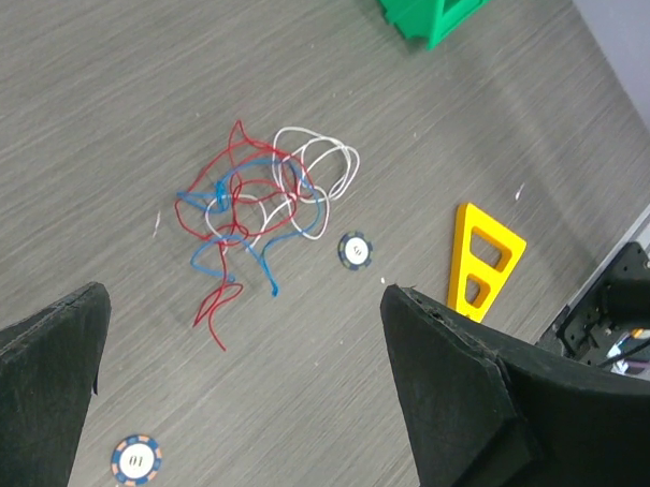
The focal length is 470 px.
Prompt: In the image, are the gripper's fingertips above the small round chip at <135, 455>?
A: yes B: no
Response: A

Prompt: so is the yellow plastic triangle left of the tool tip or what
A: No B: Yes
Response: A

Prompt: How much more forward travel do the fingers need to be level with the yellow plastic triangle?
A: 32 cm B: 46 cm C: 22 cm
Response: C

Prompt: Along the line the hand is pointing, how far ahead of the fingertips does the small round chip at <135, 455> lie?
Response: 3 cm

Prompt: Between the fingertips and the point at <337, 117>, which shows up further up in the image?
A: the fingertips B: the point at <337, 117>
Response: B

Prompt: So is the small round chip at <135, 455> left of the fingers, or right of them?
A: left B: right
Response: A

